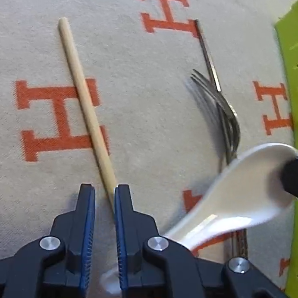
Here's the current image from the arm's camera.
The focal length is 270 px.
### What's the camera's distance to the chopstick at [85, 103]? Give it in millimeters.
Close to 141 millimeters.

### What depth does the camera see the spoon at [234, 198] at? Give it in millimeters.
Looks like 136 millimeters.

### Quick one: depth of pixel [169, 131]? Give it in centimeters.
I'd estimate 16.3 centimeters.

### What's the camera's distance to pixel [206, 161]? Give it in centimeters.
Around 17.2 centimeters.

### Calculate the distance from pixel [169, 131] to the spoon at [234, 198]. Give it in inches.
Close to 2.3 inches.

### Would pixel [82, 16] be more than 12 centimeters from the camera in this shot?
yes

